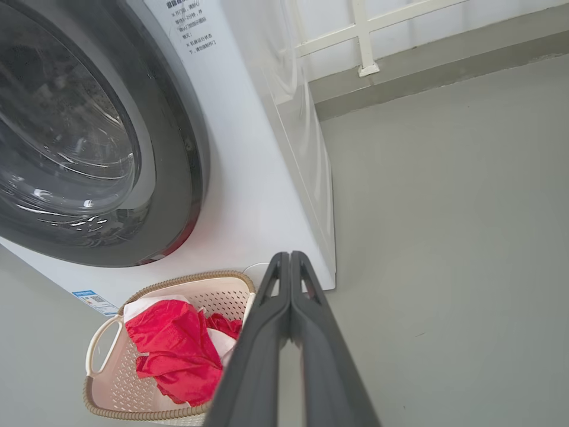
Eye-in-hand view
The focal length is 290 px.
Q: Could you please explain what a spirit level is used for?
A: A spirit level is used to check whether a surface is perfectly horizontal or vertical.
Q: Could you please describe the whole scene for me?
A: A white front-loading washing machine with a dark round door stands on a plain grey floor, with a light pink basket of red and white fabric in front of it. A white railing runs along a low ledge at the top of the photo. Dark gripper fingers reach in from the bottom edge.
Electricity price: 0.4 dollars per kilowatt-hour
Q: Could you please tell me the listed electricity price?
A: 0.4 dollars per kilowatt-hour
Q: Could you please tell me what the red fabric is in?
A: A light pink basket.
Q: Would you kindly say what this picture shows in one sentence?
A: It shows a gripper's view of a laundry area, with a front-loading washer and a basket holding red and white fabric.
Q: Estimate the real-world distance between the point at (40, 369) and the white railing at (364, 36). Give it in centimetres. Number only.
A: 135.9
